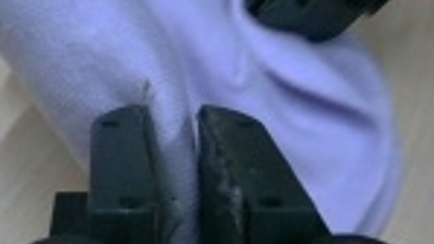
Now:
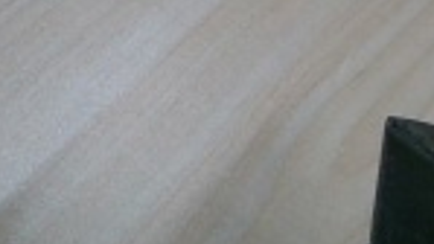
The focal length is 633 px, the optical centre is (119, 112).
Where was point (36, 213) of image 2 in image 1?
out of view
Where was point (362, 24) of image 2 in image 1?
out of view
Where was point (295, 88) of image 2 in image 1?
out of view
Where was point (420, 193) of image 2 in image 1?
on the gripper
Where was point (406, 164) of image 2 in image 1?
on the gripper
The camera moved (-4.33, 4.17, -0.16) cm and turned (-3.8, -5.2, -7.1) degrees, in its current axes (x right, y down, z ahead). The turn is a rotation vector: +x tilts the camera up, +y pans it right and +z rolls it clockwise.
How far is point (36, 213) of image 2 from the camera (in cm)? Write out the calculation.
In image 1: out of view, so can't triangulate
Depth by eye: about 11.7 cm
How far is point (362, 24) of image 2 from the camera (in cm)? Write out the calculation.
In image 1: out of view, so can't triangulate
Depth by eye: about 14.4 cm
